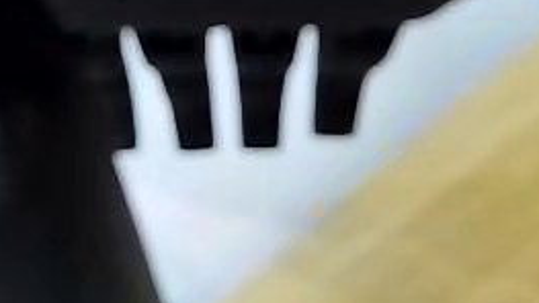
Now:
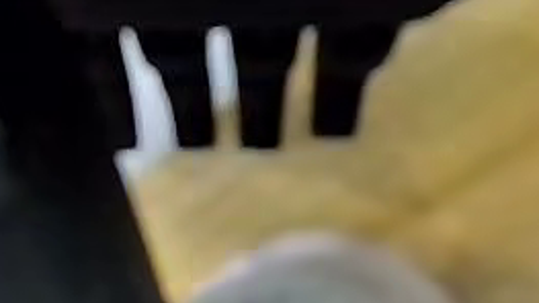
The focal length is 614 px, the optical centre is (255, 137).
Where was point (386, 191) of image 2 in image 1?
[505, 204]
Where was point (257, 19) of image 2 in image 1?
on the gripper
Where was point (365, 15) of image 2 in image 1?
on the gripper
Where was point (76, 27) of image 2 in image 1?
on the gripper
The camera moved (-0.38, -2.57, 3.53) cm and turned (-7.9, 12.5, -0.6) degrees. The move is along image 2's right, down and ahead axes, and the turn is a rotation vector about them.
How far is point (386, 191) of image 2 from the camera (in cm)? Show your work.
Same point in image 1: (505, 204)
Lens distortion: small
Corrected for the turn = (505, 204) rotated by (7.9, -12.5, 0.6) degrees = (358, 119)
Shift in y = 119 - 191 = -72 px
Pixels from centre = 119 - 137 = -18 px
Depth = (focal length * move down - pixels from centre * move ahead) / shift = (614 * (-2.57) - (-18) * 3.53) / (-72) = (-1577.98 - (-63.54)) / (-72) = -1514.44 / (-72) = 21.0 cm
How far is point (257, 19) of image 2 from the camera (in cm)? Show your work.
Same point in image 1: it moves with the camera, so can't triangulate
Depth ≈ 7.1 cm
